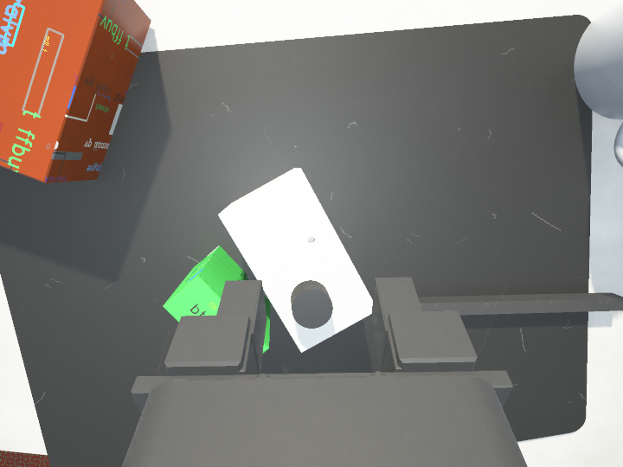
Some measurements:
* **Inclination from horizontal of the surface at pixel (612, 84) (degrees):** 85
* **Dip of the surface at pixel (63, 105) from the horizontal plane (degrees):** 2
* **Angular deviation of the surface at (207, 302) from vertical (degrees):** 90
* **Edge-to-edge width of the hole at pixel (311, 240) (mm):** 4
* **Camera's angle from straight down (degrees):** 11
